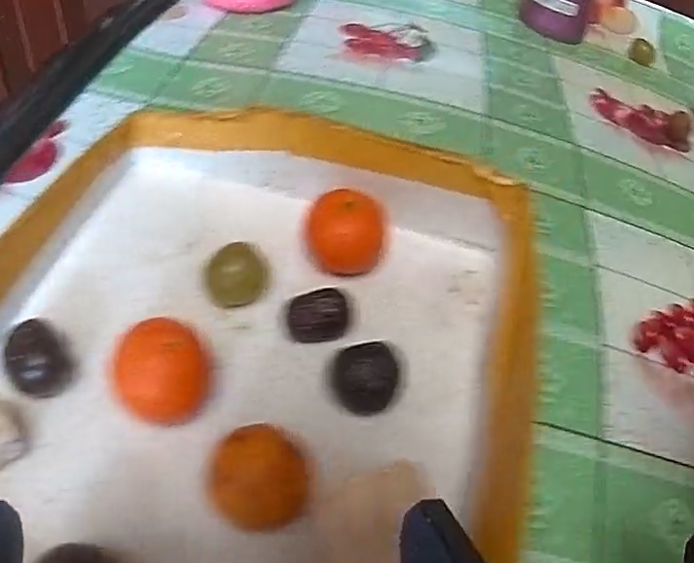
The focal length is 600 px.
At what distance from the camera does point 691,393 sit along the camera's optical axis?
0.236m

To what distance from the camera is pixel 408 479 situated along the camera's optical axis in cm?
15.4

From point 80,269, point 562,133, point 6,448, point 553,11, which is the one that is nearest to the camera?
point 6,448

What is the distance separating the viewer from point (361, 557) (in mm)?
143

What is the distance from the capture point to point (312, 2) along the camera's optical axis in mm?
442

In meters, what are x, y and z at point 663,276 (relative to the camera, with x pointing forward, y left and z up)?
(0.282, -0.167, 0.007)

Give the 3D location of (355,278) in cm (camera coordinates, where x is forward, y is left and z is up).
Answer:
(24.4, -0.4, 0.1)

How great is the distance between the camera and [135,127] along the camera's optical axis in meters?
0.259

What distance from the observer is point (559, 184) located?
1.038ft

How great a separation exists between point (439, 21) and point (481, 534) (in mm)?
402

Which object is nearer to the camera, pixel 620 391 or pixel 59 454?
pixel 59 454

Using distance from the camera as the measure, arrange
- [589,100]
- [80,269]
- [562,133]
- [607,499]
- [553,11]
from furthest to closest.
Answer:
1. [553,11]
2. [589,100]
3. [562,133]
4. [80,269]
5. [607,499]

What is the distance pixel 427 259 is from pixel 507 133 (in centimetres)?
13.1

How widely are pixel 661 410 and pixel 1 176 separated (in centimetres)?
32.6

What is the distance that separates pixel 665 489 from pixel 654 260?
130 millimetres

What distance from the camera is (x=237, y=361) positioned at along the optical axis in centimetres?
21.1

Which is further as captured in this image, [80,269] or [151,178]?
[151,178]

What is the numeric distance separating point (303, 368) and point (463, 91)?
0.236 metres

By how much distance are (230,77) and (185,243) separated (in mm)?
147

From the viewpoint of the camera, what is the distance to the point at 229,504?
0.157 m

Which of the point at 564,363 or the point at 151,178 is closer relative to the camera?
the point at 564,363

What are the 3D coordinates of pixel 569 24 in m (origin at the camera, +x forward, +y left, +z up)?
(0.453, -0.199, 0.218)

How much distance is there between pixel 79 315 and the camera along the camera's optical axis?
0.213 metres
